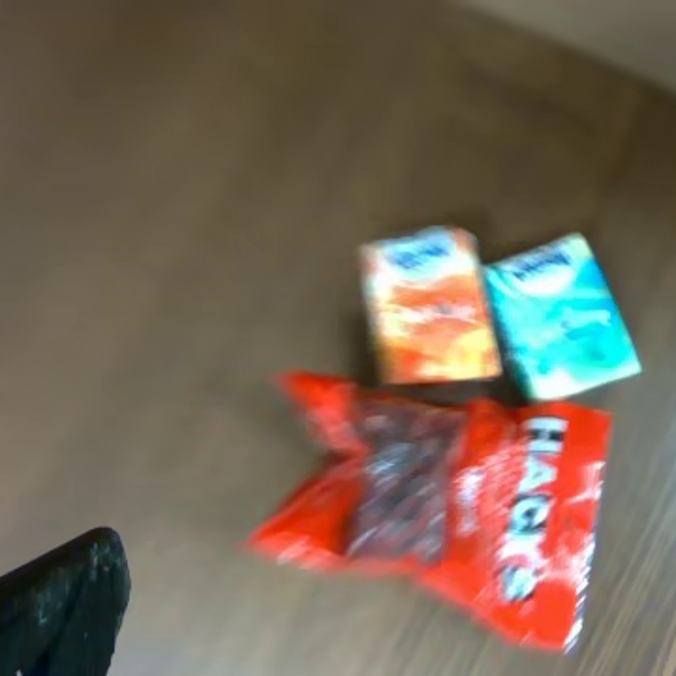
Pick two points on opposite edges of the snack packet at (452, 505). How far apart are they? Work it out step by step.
Real size ≈ 12.8 cm
Edges: (312, 477), (592, 533)
Size in the image = √((592 − 312)² + (533 − 477)²) = 286 px
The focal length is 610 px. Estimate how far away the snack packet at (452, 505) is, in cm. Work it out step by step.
Depth = focal length × real size ÷ size in the image = 610 × 12.8 ÷ 286 = 27.3 cm
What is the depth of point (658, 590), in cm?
29.2
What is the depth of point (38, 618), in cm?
7.3
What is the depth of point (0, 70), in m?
0.323
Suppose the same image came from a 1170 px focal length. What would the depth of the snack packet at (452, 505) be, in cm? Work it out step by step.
Depth = focal length × real size ÷ size in the image = 1170 × 12.8 ÷ 286 = 52.4 cm
